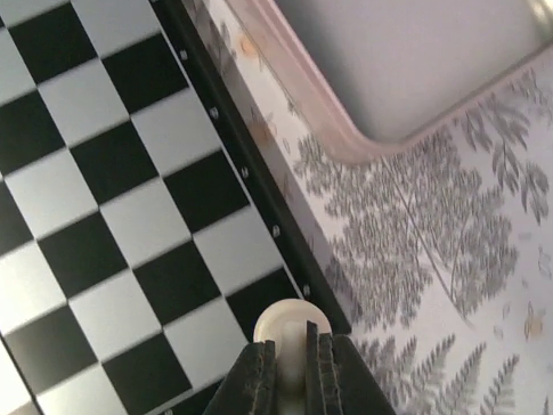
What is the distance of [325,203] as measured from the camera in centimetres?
25.4

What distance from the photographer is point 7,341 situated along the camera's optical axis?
0.734 feet

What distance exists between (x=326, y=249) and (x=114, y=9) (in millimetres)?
156

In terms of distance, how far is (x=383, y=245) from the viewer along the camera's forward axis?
0.256 metres

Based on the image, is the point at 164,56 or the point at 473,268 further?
the point at 473,268

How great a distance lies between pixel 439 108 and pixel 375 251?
0.275 feet

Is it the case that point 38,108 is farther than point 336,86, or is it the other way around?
point 336,86

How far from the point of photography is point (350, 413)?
65 mm

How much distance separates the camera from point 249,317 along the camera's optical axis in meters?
0.233

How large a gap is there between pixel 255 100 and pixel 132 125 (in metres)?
0.063

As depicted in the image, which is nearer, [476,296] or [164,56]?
[164,56]

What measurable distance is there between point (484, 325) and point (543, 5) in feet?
0.593

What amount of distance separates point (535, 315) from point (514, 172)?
0.078 meters

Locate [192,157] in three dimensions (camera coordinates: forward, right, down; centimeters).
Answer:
(23.2, -4.0, -2.4)

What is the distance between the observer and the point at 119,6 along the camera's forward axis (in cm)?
23.2

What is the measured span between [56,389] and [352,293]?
5.79 inches

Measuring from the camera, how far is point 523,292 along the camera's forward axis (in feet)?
0.858

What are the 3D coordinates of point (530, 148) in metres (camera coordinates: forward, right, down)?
(0.264, 0.140, -0.032)

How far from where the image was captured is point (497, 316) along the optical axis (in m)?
0.260

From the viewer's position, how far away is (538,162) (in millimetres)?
264

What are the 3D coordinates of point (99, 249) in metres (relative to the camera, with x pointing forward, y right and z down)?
(0.228, -0.081, 0.019)
